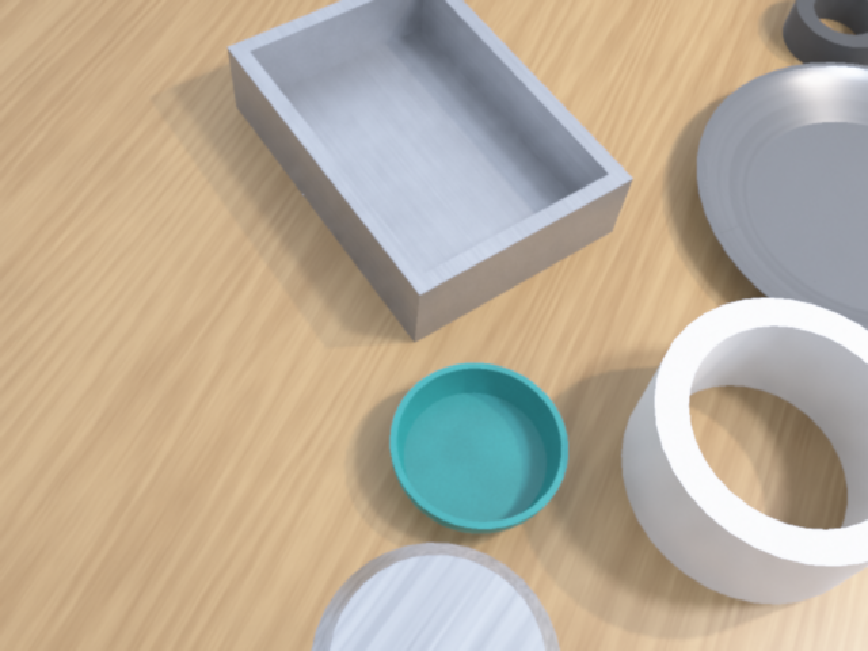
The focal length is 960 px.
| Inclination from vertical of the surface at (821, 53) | 0° |
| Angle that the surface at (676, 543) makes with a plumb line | 0° |
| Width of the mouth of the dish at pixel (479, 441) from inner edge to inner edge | 6.0 centimeters |
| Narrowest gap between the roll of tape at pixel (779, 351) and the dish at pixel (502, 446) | 2.4 centimeters |
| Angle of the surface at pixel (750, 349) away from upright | 0° |
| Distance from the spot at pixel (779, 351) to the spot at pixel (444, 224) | 14.4 centimeters |
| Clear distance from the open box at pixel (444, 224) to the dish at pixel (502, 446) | 2.2 centimeters |
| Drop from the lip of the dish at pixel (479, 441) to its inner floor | 1.5 centimeters |
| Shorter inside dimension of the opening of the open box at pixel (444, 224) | 9.1 centimeters |
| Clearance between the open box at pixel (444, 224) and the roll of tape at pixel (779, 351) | 6.7 centimeters |
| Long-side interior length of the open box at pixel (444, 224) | 13.3 centimeters |
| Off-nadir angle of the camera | 30° |
